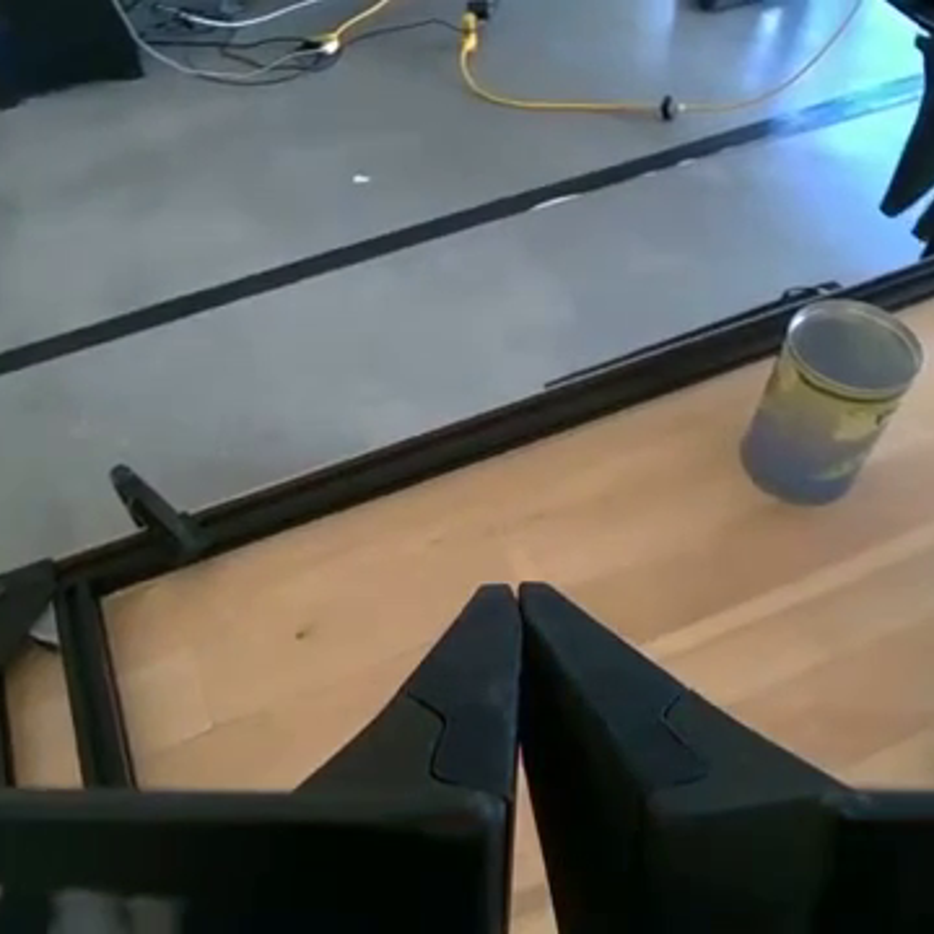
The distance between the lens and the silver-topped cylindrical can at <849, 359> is 17.6in.
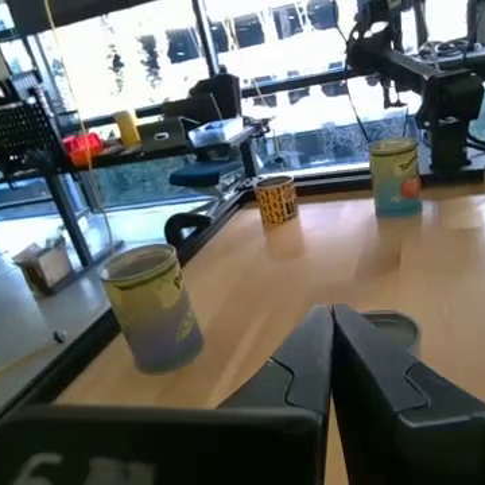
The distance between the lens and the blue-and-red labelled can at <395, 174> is 23.3in.
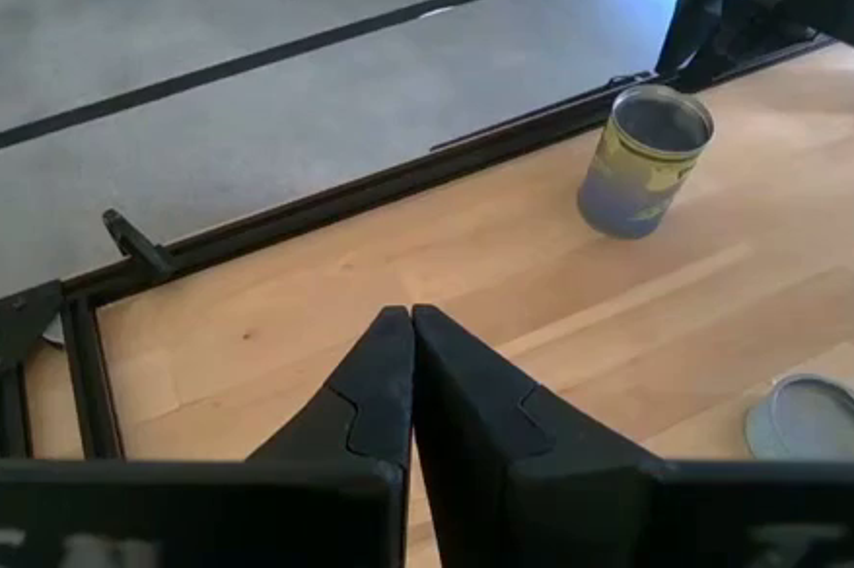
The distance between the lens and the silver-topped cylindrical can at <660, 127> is 17.6in.
